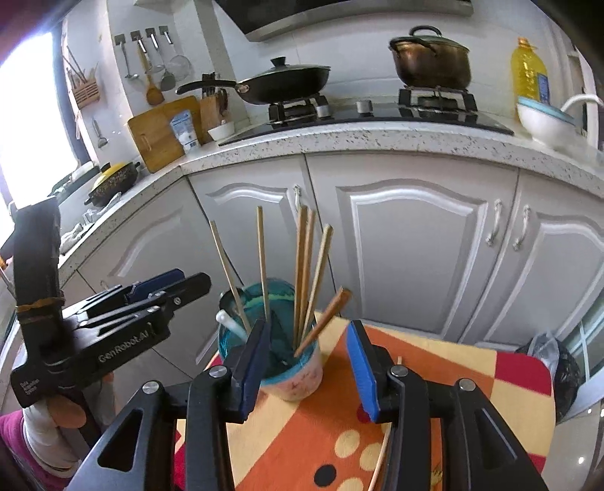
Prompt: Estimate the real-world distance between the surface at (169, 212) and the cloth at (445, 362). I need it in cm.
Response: 79.3 cm.

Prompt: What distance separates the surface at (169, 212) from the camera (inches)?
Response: 25.0 in.

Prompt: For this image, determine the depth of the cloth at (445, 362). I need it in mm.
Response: 274 mm.

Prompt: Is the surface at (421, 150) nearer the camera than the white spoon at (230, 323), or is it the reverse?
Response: The white spoon at (230, 323).

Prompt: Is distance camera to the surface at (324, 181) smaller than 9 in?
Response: No.

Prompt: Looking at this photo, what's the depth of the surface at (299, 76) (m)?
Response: 0.483 m.

